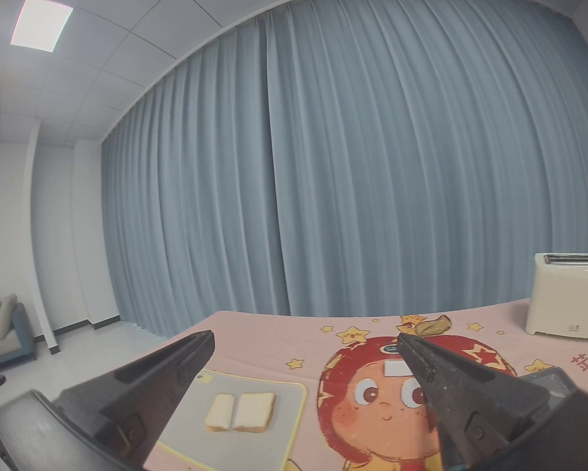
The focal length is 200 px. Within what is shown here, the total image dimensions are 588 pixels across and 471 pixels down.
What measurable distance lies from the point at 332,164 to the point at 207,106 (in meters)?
1.091

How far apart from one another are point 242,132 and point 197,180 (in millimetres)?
473

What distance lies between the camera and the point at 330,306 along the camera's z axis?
1.023 m

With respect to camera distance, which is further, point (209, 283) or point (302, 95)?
point (209, 283)

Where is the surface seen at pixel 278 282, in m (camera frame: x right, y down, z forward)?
(-0.088, 0.271, 1.126)

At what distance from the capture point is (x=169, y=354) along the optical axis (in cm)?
6.6

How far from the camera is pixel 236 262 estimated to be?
4.171 ft

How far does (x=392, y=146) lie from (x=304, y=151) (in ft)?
1.474

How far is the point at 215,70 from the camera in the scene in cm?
120.0

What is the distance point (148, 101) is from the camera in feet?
5.196

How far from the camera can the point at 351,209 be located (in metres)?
0.926

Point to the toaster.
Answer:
(578, 293)

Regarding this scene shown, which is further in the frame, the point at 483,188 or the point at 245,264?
the point at 245,264

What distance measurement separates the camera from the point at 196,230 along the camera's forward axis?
1405 millimetres

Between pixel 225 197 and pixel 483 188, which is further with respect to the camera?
pixel 225 197

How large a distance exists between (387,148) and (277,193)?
0.608 m

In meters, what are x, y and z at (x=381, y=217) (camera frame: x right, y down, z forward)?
(0.411, -0.088, 0.880)

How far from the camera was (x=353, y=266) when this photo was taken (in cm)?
95.7
